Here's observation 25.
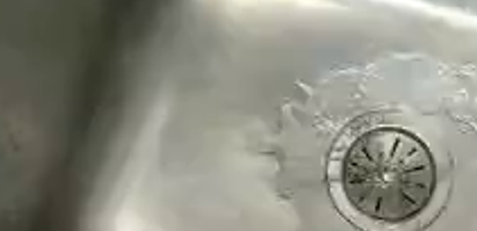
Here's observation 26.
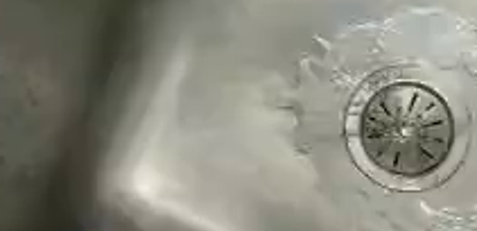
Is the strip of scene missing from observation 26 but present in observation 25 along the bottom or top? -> top
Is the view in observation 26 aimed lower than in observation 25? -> yes
